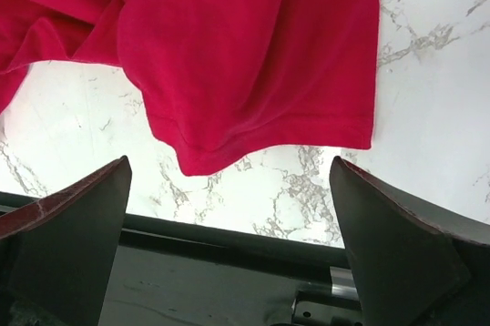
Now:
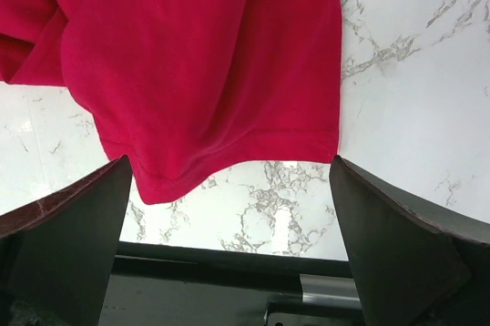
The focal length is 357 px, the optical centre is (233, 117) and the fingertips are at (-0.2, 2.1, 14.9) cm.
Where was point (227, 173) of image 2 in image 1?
[262, 156]
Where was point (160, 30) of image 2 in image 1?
[206, 11]
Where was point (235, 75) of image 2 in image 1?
[273, 55]
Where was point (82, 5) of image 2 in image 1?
out of view
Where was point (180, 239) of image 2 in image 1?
[214, 219]
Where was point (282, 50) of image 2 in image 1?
[319, 34]
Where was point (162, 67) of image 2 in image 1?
[206, 45]
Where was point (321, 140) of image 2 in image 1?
[356, 126]
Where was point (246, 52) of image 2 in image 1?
[284, 35]
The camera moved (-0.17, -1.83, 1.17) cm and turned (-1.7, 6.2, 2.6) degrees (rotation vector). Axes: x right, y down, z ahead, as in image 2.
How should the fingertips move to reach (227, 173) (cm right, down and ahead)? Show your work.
In image 1: (262, 156)
Lens distortion: small
With the camera's turn undone = (262, 156) rotated by (1.7, -6.2, -2.6) degrees = (225, 145)
Disparity in y = 145 - 173 = -28 px
Pixels from centre = 145 - 117 = 28 px
Depth = (focal length × move down - pixels from centre × move ahead) / disparity = (357 × (-1.83) - 28 × 1.17) / (-28) = (-653.31 - 32.76) / (-28) = -686.07 / (-28) = 24.5 cm
Right of the camera = (x - centre x) × depth / focal length = (227 - 233) × 24.5 / 357 = -0.4 cm
Down from the camera = (y - centre y) × depth / focal length = (173 - 117) × 24.5 / 357 = 3.8 cm
From the fingertips = (right, down, depth) - fingertips = (-0.4, 3.8, 24.5) - (-0.2, 2.1, 14.9) = (-0.2, 1.7, 9.6) cm
Between the fingers? no
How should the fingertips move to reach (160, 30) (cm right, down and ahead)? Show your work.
In image 1: (206, 11)
Lens distortion: small
With the camera's turn undone = (206, 11) rotated by (1.7, -6.2, -2.6) degrees = (161, 0)
Disparity in y = 0 - 30 = -30 px
Pixels from centre = 0 - 117 = -117 px
Depth = (focal length × move down - pixels from centre × move ahead) / disparity = (357 × (-1.83) - (-117) × 1.17) / (-30) = (-653.31 - (-136.89)) / (-30) = -516.42 / (-30) = 17.2 cm
Right of the camera = (x - centre x) × depth / focal length = (160 - 233) × 17.2 / 357 = -3.5 cm
Down from the camera = (y - centre y) × depth / focal length = (30 - 117) × 17.2 / 357 = -4.2 cm
From the fingertips = (right, down, depth) - fingertips = (-3.5, -4.2, 17.2) - (-0.2, 2.1, 14.9) = (-3.3, -6.3, 2.3) cm
Between the fingers? no
